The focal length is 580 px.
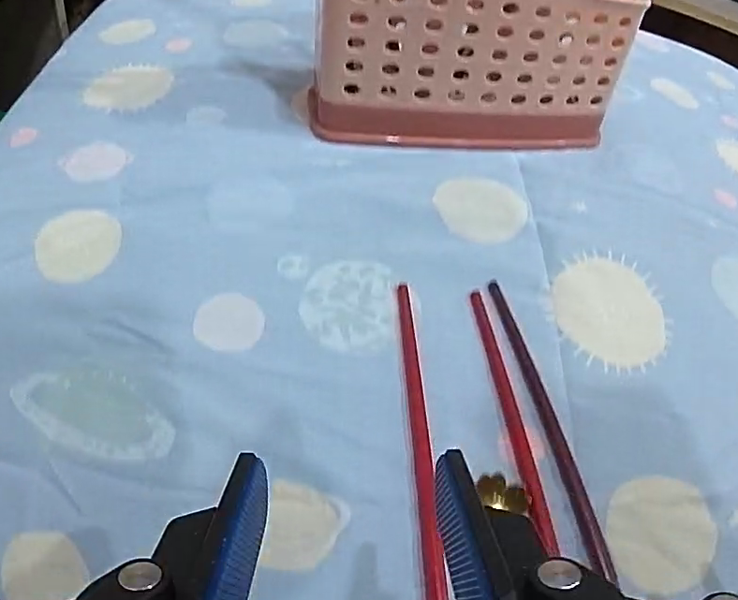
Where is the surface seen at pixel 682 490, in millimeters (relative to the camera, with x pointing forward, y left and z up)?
(208, -133, -79)

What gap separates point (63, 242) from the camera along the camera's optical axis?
25.2 centimetres

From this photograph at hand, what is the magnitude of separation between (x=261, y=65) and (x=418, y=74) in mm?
131

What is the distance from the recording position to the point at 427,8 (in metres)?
0.26

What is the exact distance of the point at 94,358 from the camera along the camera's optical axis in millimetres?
217

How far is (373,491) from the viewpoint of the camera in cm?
19.9

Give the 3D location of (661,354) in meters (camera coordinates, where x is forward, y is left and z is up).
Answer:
(0.249, -0.140, -0.025)

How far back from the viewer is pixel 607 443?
219 mm

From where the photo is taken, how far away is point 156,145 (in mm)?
304

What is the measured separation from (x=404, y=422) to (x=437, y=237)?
10.2 centimetres

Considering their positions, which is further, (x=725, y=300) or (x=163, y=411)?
(x=725, y=300)

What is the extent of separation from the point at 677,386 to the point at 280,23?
376 millimetres

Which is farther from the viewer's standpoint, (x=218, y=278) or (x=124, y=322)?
(x=218, y=278)

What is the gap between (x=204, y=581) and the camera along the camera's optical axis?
0.08 metres

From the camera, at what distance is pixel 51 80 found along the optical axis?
0.34 meters

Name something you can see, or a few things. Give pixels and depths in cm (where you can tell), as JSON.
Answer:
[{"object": "small gold spoon", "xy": [503, 492]}, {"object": "pink perforated utensil caddy", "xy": [473, 18], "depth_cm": 26.5}]

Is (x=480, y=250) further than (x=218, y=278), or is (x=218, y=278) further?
(x=480, y=250)

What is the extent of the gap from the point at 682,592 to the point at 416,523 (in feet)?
0.37
